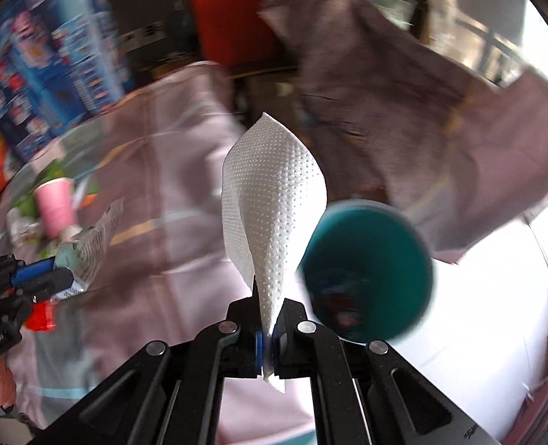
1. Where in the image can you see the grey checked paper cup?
I can't see the grey checked paper cup here.
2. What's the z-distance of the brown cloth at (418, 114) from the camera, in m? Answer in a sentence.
The camera is separated from the brown cloth at (418, 114) by 0.387 m.
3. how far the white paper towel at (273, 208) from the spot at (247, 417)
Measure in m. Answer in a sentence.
The Euclidean distance from the white paper towel at (273, 208) to the spot at (247, 417) measures 0.201 m.
